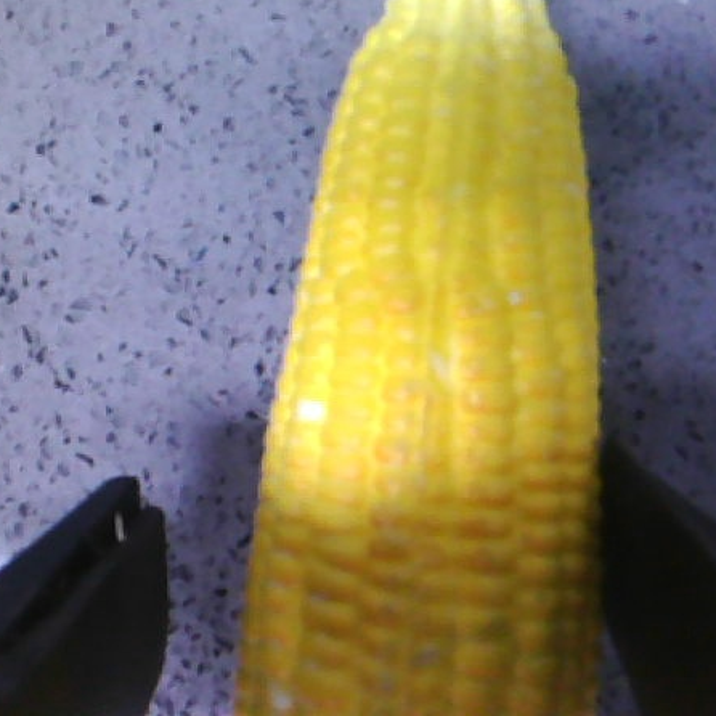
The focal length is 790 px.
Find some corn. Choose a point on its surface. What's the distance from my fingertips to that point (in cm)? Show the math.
Where the fingertips would meet: pixel (377, 528), depth ≈ 11.7 cm
Corn: pixel (424, 564), depth ≈ 9.8 cm
Forward = object depth - fingertip depth = 9.8 - 11.7 = -1.9 cm
Right of the fingertips ≈ 0.5 cm
Down from the fingertips ≈ -0.1 cm
Straight-line distance = √(forward² + right² + down²) = √((-1.9)² + 0.5² + (-0.1)²) = 2.0 cm
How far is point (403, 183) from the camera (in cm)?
11.0
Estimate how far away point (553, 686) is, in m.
0.099
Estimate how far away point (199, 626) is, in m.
0.142
